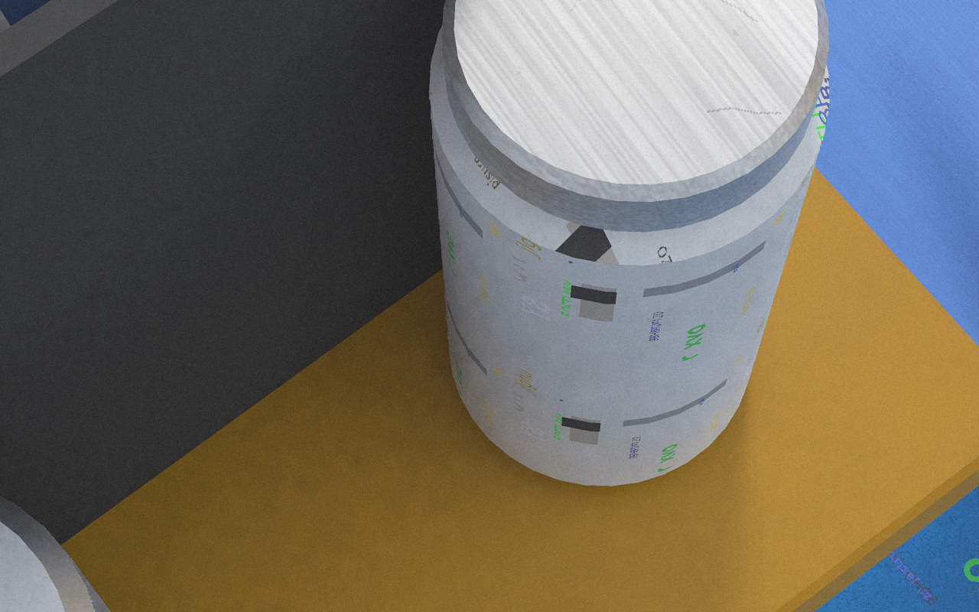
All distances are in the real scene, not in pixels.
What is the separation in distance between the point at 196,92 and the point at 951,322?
7.96 inches

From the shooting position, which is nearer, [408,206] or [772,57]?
[772,57]

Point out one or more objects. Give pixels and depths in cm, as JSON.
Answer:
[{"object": "jar", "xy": [618, 216], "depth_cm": 31.5}]

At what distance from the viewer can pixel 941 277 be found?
122.7 centimetres

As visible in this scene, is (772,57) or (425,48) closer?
(772,57)

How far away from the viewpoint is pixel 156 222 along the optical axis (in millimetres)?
351

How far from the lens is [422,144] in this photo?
40.0cm

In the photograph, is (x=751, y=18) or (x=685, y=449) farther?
(x=685, y=449)

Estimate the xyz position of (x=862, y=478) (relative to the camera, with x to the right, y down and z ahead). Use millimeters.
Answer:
(82, 38, 439)

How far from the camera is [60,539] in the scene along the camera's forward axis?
432 mm

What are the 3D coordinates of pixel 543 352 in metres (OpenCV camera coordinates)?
(0.010, 0.009, 0.369)

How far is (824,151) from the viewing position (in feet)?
4.15

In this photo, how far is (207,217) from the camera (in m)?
0.36

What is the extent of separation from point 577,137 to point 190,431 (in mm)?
155

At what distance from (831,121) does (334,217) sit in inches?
34.33

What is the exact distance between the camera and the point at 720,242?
32.6 cm

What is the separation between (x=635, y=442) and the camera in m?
0.41
